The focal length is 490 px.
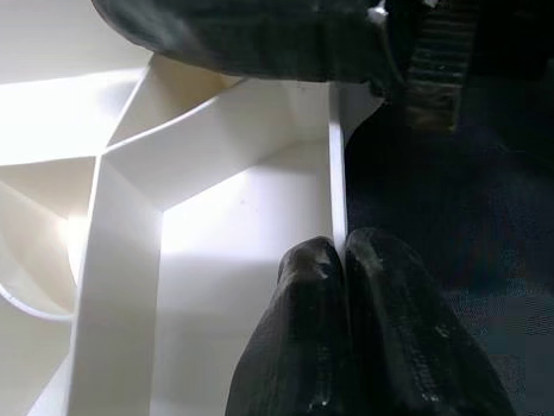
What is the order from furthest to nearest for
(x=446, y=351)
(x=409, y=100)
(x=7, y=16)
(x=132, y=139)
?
1. (x=7, y=16)
2. (x=132, y=139)
3. (x=409, y=100)
4. (x=446, y=351)

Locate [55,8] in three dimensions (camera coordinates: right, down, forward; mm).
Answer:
(-74, -66, 166)

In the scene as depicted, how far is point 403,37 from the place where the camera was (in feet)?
0.280

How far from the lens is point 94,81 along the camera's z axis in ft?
0.630

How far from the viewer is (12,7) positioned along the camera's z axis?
16.7 cm

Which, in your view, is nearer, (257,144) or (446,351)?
(446,351)

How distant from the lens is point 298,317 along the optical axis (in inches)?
2.58

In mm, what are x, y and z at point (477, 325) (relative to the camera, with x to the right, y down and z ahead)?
(61, 36, 143)

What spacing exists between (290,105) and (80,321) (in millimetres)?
79

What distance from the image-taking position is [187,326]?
0.137 meters

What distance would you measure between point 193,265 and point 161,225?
0.019 meters

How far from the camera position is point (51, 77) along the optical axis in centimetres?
19.6

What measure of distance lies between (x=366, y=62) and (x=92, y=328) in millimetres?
84

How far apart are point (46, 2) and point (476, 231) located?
16.0cm

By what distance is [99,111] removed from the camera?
0.187m

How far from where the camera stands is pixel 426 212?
16.1cm

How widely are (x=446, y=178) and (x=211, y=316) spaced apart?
0.091 meters

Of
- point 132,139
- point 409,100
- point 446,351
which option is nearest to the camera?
point 446,351

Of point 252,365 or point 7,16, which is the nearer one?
point 252,365

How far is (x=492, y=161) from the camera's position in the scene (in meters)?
0.163

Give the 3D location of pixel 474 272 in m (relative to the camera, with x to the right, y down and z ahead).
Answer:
(0.063, 0.021, 0.150)

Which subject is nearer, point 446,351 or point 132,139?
point 446,351

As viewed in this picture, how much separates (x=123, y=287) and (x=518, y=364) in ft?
0.375
